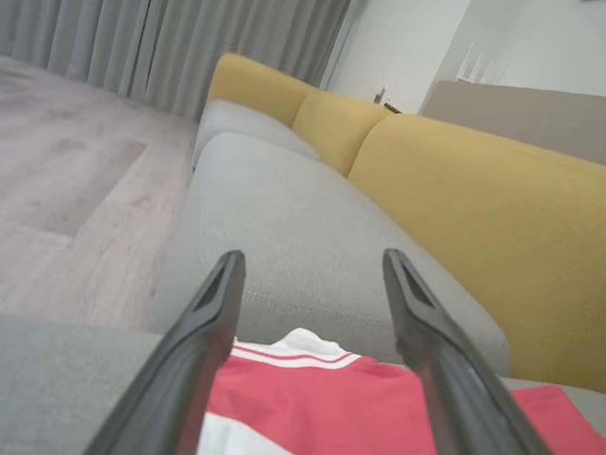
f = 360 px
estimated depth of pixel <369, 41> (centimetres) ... 251.3
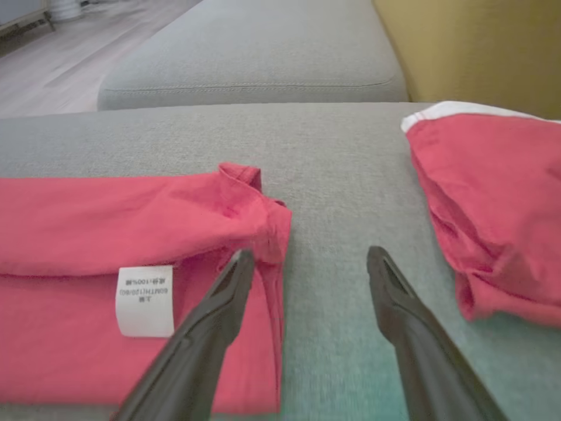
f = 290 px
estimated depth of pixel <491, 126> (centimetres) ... 17.9
